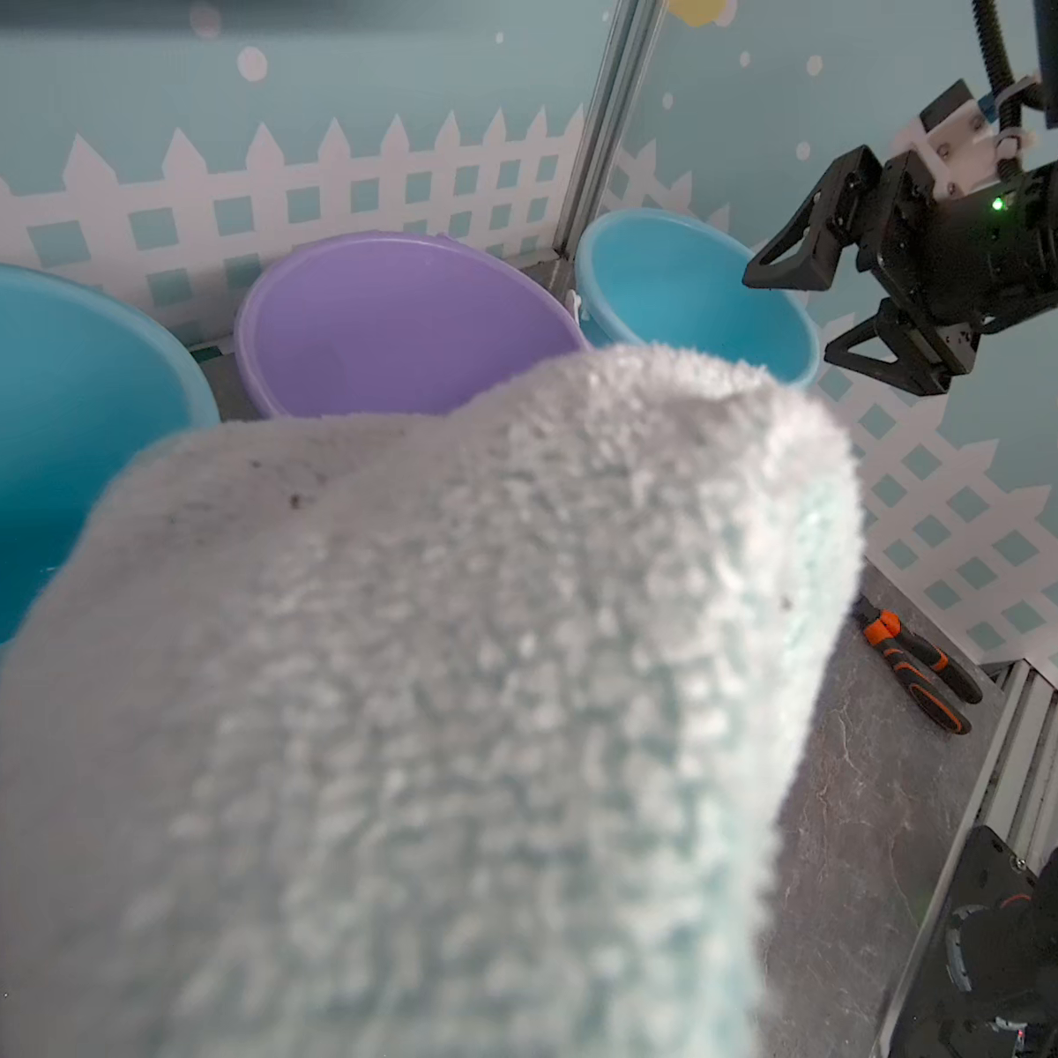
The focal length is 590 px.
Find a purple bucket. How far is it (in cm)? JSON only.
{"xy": [387, 321], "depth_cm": 44.3}
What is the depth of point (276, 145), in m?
0.49
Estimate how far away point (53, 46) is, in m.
0.36
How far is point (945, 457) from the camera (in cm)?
62.3
